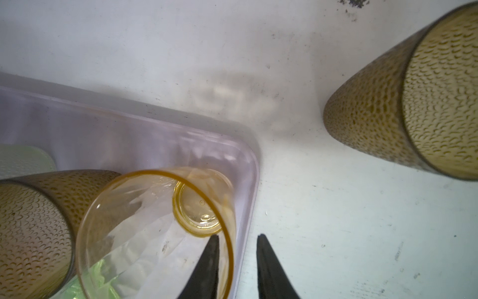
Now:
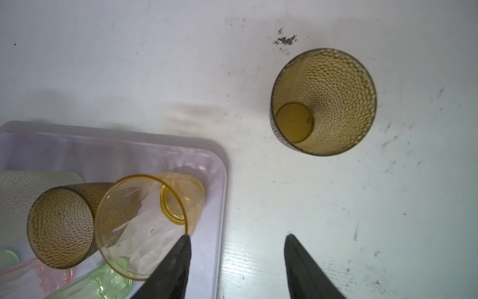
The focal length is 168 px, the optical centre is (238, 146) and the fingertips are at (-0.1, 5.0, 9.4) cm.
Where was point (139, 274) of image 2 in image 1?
out of view
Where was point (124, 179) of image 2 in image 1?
[125, 177]
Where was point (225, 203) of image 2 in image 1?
[252, 209]
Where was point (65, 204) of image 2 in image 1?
[22, 200]
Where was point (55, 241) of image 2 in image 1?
[6, 255]
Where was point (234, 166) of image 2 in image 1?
[266, 161]
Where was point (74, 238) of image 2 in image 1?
[38, 248]
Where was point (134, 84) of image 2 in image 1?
[133, 29]
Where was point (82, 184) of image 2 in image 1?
[51, 175]
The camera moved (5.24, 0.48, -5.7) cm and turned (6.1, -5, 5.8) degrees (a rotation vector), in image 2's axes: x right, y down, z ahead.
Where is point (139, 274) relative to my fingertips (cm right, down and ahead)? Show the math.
In image 1: out of view, so can't triangulate
Estimated depth ~ 14.5 cm
Right of the camera ~ -8.5 cm
Down from the camera ~ 10.3 cm
From the fingertips = (right, down, depth) - fingertips = (-8.5, 10.3, 14.5) - (-0.1, 5.0, 9.4) = (-8.4, 5.3, 5.1) cm
If I closed now, would that point be between the fingertips? no
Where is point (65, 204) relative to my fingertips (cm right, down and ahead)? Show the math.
In image 1: (22, 200)
Lens distortion: small
Without the rotation = (22, 200) rotated by (-6.1, 5, -5.8) degrees = (56, 234)
Parallax in y = 234 - 204 = 30 px
Pixels from centre = 234 - 146 = 88 px
Depth = (focal length * move down - pixels from centre * move ahead) / parallax = (168 * 0.48 - 88 * (-5.7)) / 30 = (80.64 - (-501.6)) / 30 = 582.24 / 30 = 19.4 cm
Right of the camera ~ -20.1 cm
Down from the camera ~ 6.3 cm
From the fingertips = (right, down, depth) - fingertips = (-20.1, 6.3, 19.4) - (-0.1, 5.0, 9.4) = (-20.0, 1.3, 10.0) cm
If I closed now, would that point be between the fingertips? no
